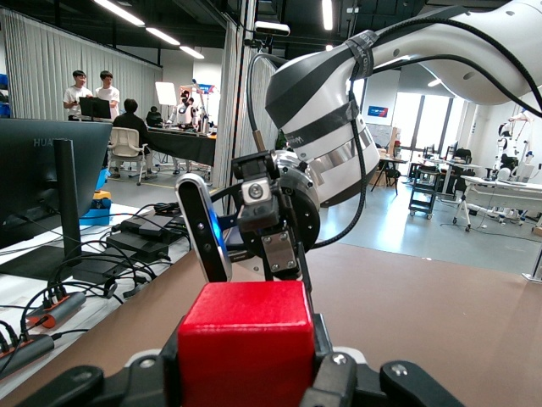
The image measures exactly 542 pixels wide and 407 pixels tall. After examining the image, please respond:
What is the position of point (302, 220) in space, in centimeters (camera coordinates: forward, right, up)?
(35.1, 3.1, -1.4)

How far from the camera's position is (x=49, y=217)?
923 mm

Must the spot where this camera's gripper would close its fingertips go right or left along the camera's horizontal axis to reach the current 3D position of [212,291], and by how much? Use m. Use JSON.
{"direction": "left", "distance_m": 0.018}

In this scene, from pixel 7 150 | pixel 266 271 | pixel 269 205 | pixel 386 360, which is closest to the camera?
pixel 269 205

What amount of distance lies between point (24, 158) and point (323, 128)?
76.6 centimetres

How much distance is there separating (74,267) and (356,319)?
2.393 ft

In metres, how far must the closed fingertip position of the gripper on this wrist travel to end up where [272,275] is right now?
0.17

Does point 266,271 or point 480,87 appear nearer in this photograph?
point 266,271

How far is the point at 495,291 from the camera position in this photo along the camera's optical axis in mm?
1035

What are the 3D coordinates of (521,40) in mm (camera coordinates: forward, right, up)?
(360, 273, 184)

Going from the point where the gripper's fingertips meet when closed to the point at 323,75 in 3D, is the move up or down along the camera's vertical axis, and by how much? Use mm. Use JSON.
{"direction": "up", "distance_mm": 209}

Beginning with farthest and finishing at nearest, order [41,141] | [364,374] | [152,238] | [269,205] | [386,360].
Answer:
[152,238] > [41,141] > [386,360] > [269,205] > [364,374]

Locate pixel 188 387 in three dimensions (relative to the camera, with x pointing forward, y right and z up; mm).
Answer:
(123, -32, -68)

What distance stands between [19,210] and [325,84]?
83.9cm

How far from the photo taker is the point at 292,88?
1.205 feet

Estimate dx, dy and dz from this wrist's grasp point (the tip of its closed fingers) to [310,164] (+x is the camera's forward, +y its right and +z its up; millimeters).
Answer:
(231, 54, 114)

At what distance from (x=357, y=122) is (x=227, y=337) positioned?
325 mm

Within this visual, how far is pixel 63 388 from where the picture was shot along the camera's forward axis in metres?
0.10

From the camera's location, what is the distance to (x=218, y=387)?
125 mm

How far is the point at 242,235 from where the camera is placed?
0.32 metres

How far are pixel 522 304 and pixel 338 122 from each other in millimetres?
960

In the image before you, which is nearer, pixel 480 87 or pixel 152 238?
pixel 480 87

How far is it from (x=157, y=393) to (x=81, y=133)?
102.9cm

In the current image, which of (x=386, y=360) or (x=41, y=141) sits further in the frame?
(x=41, y=141)

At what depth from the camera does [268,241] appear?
1.031 ft

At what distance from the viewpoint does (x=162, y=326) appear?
682 millimetres

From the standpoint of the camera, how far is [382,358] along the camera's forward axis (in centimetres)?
65.9
